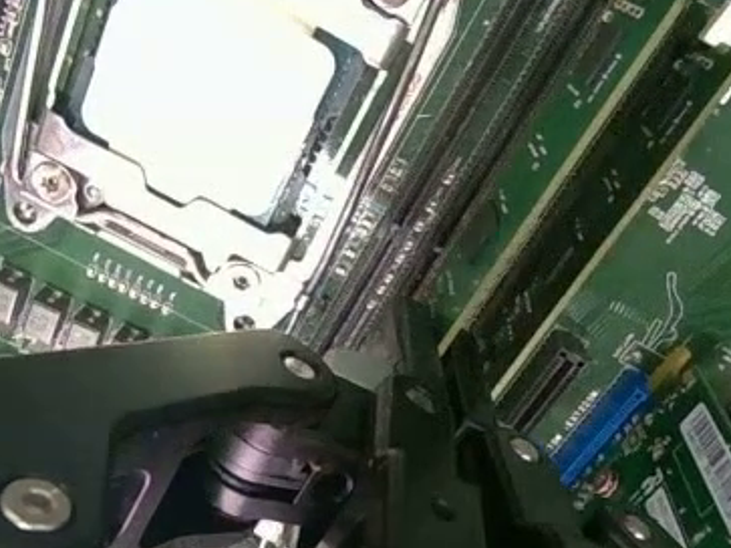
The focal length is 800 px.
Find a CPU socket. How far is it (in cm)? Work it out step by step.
Position in the image: (230, 81)
Edges: (21, 59), (403, 128)
Size in the image = √((403 - 21)² + (128 - 59)²) = 388 px
True size ≈ 8.0 cm
Distance = focal length · true size / size in the image = 800 · 8.0 / 388 = 16.5 cm
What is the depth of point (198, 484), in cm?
10.8
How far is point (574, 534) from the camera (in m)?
0.108
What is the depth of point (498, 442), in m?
0.131
